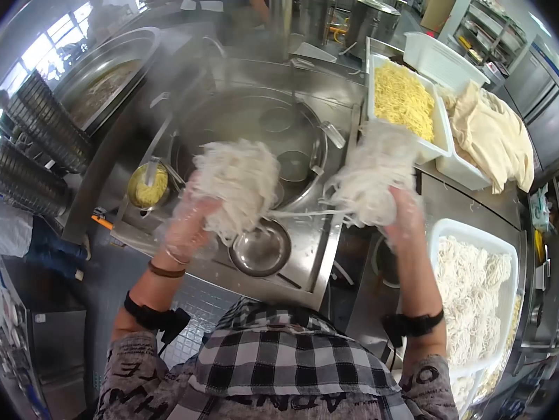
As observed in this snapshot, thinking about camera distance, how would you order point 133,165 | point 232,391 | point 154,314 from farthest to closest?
point 133,165 → point 154,314 → point 232,391

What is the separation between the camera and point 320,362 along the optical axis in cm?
20.3

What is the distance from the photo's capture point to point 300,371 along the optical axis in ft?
0.62

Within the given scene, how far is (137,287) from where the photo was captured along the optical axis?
0.26 meters

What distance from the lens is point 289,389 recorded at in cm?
16.0

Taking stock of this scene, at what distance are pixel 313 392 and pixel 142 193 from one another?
2.188ft

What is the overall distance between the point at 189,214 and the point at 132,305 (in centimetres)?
18.3

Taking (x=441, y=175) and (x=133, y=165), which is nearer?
(x=441, y=175)

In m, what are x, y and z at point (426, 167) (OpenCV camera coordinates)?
(0.571, -0.164, 0.682)

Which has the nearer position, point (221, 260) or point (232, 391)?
point (232, 391)

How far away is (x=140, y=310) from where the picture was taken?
0.26 m

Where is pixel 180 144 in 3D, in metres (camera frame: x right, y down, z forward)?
(-0.329, -0.219, 0.642)

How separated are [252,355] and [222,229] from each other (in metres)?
0.17

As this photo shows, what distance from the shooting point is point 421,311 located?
253 millimetres

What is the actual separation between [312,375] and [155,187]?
621 millimetres

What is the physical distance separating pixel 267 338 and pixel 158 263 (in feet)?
0.61

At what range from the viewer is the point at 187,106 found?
0.68 metres

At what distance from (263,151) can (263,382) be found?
0.856 ft

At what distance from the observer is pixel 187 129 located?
2.183 feet

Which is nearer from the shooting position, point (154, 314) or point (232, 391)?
point (232, 391)

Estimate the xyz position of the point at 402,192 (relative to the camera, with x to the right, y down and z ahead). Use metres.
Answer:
(0.157, -0.023, 0.243)

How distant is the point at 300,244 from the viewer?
0.59 metres

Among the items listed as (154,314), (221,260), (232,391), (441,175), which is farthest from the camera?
(441,175)
